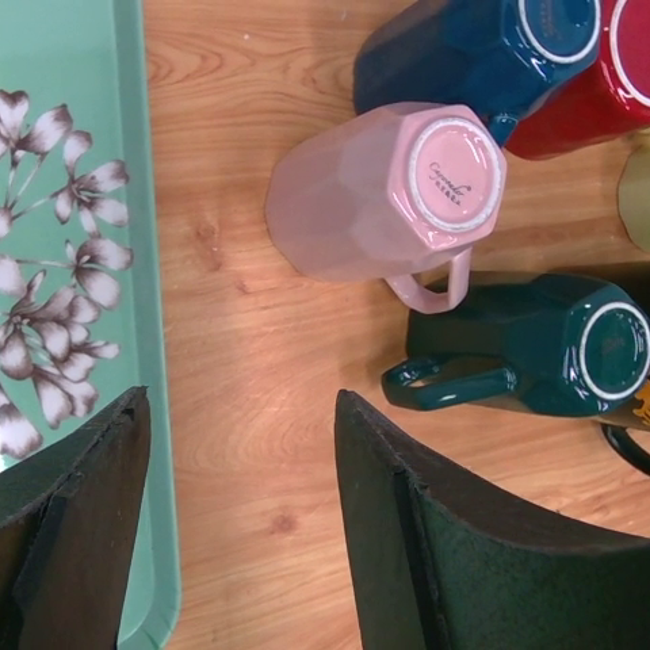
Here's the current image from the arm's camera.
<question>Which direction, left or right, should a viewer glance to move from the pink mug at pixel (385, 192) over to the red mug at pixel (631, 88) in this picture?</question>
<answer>right</answer>
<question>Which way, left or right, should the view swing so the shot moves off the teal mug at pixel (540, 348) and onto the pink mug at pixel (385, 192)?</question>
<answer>left</answer>
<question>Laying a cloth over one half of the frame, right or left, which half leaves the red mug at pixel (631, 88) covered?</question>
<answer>right</answer>
